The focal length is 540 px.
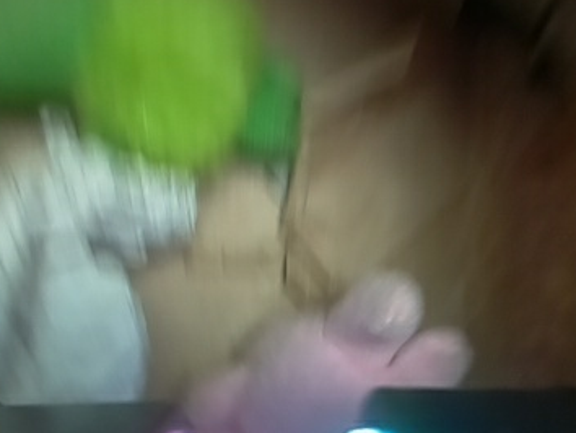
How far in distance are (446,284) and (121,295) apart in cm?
9.0

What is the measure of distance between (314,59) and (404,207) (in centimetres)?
4.5

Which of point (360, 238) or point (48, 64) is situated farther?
point (360, 238)

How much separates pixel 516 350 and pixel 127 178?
113 mm

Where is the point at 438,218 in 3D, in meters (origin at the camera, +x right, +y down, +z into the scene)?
(0.041, 0.001, 0.146)

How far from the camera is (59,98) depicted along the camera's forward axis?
103 millimetres

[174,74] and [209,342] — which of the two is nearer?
[174,74]

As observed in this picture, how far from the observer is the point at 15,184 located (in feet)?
0.27

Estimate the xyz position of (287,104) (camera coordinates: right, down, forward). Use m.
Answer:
(0.000, -0.025, 0.123)

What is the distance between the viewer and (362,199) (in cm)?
14.1

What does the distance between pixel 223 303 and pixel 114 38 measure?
6.6 cm

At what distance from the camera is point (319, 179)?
13.8cm

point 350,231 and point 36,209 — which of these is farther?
point 350,231

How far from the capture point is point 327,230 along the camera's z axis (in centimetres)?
13.8

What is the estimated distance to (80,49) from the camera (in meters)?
0.10

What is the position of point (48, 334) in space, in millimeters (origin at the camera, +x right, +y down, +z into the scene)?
(-41, 20, 88)

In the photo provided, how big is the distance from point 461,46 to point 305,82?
4.5cm

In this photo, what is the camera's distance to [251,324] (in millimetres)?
133

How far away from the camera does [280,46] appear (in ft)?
0.44

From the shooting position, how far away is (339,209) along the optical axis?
14.0 cm

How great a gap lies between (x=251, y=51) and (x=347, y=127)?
4.2 cm
